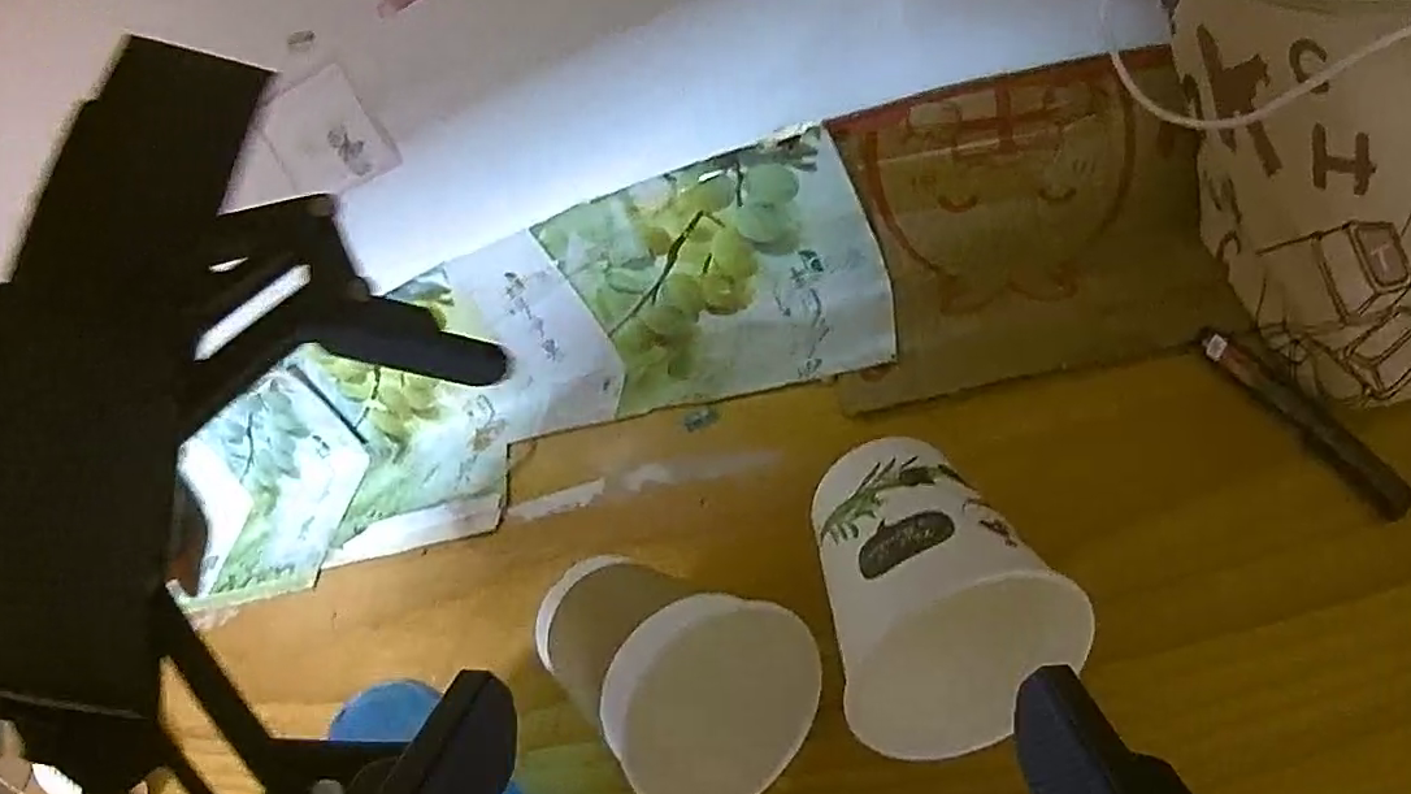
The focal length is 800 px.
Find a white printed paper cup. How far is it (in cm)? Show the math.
Position in the image: (947, 612)
Edge pixels: (844, 683), (1002, 519)
Apparent size = √((1002 - 844)² + (683 - 519)²) = 228 px
Real size ≈ 6.1 cm
Depth = focal length · real size / apparent size = 800 · 6.1 / 228 = 21.4 cm
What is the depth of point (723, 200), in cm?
36.1
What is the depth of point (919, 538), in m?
0.210
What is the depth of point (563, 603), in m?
0.263
